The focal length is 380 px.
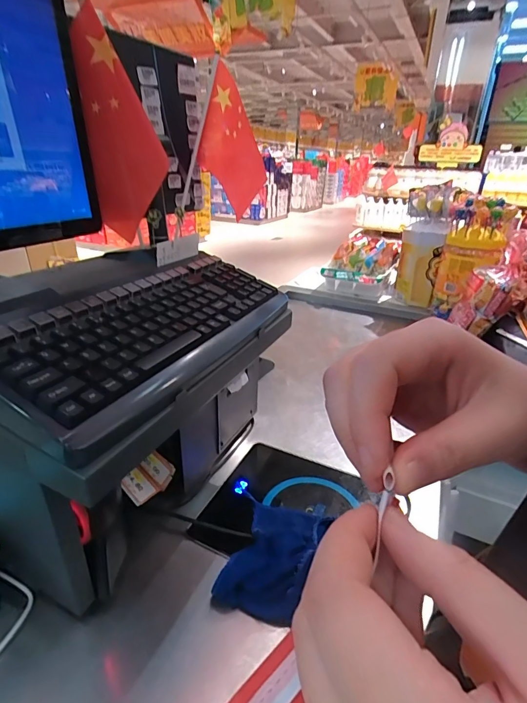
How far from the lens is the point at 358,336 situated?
3.705 ft

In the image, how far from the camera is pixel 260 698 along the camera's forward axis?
0.117 metres

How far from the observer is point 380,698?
74mm

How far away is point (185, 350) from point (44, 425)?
14.6 cm

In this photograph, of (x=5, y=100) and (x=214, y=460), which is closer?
(x=5, y=100)

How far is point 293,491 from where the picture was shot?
21.46 inches

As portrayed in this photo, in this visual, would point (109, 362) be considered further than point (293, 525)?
No

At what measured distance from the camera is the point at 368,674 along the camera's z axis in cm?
7.7

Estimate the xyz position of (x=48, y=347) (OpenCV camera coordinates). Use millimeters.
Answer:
(-180, -3, 316)

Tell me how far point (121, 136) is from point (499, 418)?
0.476 metres

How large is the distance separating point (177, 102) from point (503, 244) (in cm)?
84.7

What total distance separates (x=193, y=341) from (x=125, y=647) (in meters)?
0.307

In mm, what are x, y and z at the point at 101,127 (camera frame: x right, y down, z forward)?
(-176, -243, 410)

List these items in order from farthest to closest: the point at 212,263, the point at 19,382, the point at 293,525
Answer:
the point at 212,263 > the point at 293,525 > the point at 19,382

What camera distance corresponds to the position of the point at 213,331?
0.421 meters

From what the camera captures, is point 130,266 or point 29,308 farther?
point 130,266

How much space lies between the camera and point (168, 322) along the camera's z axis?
1.324 feet

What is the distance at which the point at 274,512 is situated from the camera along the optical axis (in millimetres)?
497

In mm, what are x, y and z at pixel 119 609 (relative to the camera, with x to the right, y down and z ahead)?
(-153, 273, 401)

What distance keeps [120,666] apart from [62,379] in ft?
0.914

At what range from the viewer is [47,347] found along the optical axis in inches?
12.43

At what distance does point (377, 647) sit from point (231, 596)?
378 millimetres

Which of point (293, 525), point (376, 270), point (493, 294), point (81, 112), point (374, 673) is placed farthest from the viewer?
point (376, 270)
